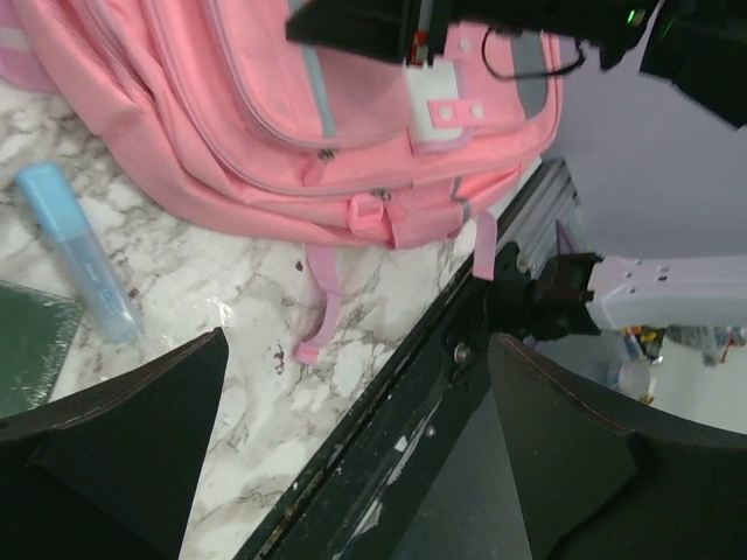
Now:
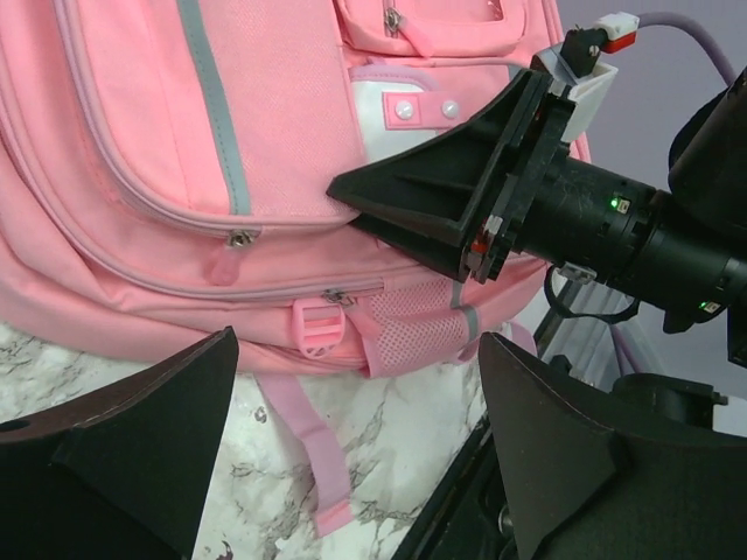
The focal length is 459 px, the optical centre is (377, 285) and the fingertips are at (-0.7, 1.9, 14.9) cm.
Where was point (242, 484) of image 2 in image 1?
[288, 311]
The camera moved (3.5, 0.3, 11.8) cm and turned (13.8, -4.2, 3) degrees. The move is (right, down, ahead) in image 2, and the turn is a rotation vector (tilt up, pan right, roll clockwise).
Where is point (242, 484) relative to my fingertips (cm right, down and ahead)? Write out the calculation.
In image 1: (288, 311)
Lens distortion: small
Corrected for the turn = (288, 311) rotated by (-13.8, 4.2, -3) degrees = (324, 429)
Disparity in x = 324 − 242 = 82 px
Pixels from centre = 324 − 377 = -53 px
Depth = (focal length × move right − pixels from centre × move ahead) / disparity = (459 × 3.5 − (-53) × 11.8) / 82 = (1606.5 − (-625.4)) / 82 = 2231.9 / 82 = 27.2 cm
Right of the camera ≈ -8.1 cm
Down from the camera ≈ 12.0 cm
Offset = (right, down, depth) − fingertips = (-8.1, 12.0, 27.2) − (-0.7, 1.9, 14.9) = (-7.4, 10.1, 12.3) cm
Between the fingers? no
